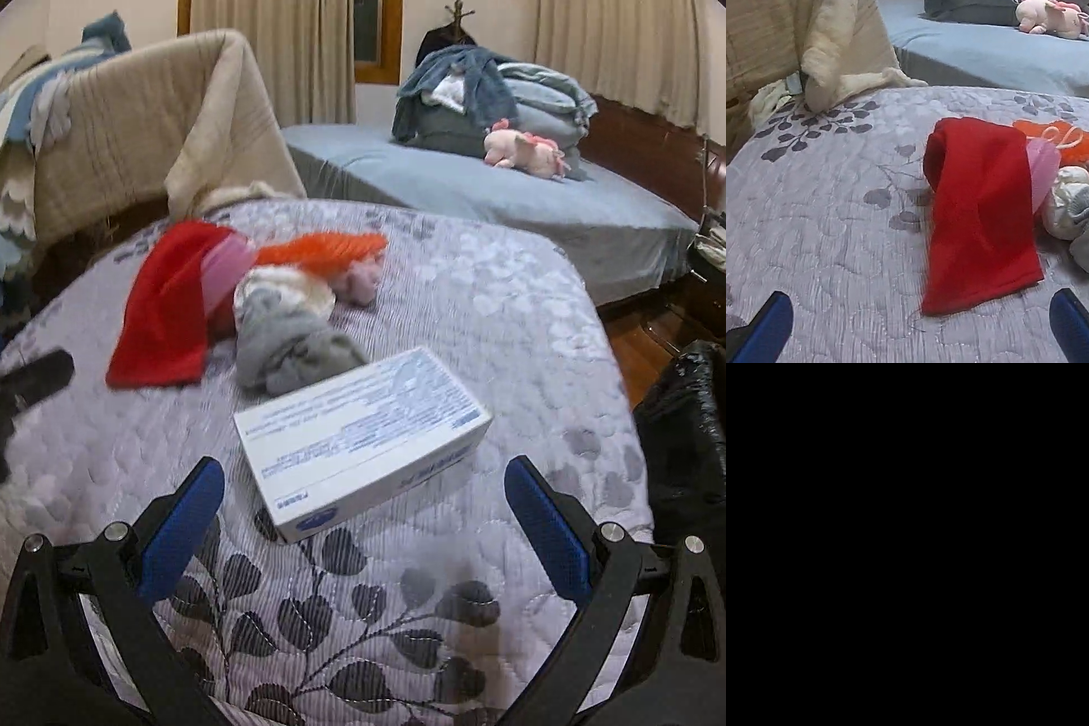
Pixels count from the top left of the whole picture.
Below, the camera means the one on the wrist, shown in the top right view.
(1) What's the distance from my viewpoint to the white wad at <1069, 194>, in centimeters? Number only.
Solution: 20.1
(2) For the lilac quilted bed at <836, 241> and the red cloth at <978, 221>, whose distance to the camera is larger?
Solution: lilac quilted bed
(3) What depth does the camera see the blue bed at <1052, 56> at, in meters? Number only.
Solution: 0.757
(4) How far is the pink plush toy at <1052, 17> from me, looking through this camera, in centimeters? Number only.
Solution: 102.3
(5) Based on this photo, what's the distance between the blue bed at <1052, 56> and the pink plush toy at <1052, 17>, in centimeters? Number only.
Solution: 44.0
